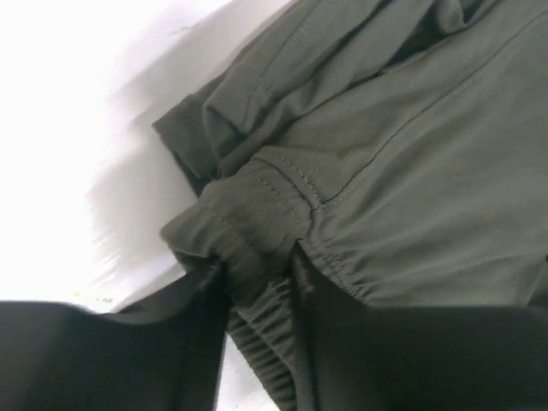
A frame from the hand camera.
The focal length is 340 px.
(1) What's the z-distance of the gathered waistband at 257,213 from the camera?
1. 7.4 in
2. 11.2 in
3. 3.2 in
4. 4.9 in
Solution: 4.
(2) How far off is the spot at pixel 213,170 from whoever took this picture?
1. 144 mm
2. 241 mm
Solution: 1.
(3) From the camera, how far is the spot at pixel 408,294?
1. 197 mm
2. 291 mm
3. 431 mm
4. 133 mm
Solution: 1.
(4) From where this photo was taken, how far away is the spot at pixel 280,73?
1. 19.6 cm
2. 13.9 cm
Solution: 2.
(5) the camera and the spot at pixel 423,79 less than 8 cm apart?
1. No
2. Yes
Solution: 1.
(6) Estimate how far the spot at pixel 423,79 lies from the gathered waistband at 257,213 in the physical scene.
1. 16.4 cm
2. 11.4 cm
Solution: 2.
